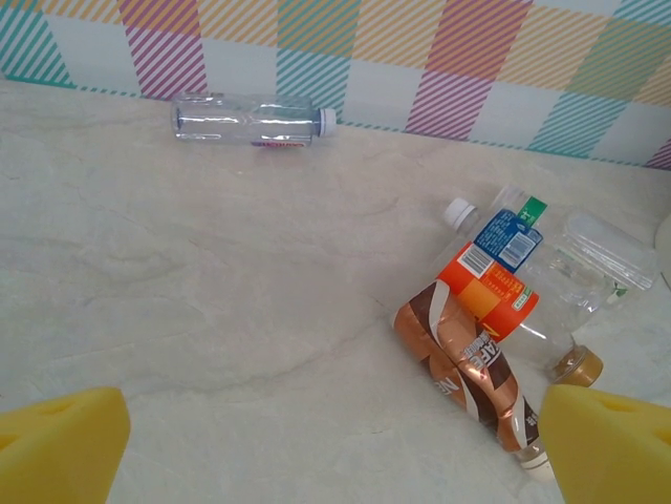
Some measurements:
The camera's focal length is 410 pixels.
Should the gripper head right in the camera's view if it wants to get sideways closer to the brown-labelled bottle at column 467, row 363?
Answer:
yes
From the wrist camera's view, which side of the orange-and-blue-labelled bottle at column 493, row 278 faces toward the gripper: right or left?
Answer:
left
Suppose the picture is drawn on a screen starting at its bottom row. Which shows up first, the orange-and-blue-labelled bottle at column 493, row 278 or the brown-labelled bottle at column 467, row 363?
Answer:
the brown-labelled bottle
To reach the orange-and-blue-labelled bottle at column 493, row 278 from the image centre, should the gripper move towards or away from the image's left edge?
Answer:
away from
